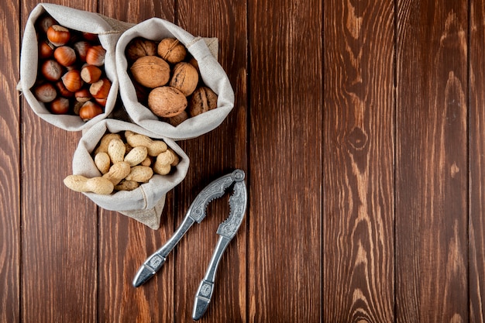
the sack of walnuts at 172,80 depth value (centimetres) = 60.3
estimated depth of the burlap sack at 206,72 (centimetres) = 61.1
the peanut at 89,184 to the walnut shell at 151,71 straight line (centimetres) = 12.7
the peanut at 89,184 depth estimate (centimetres) = 57.7
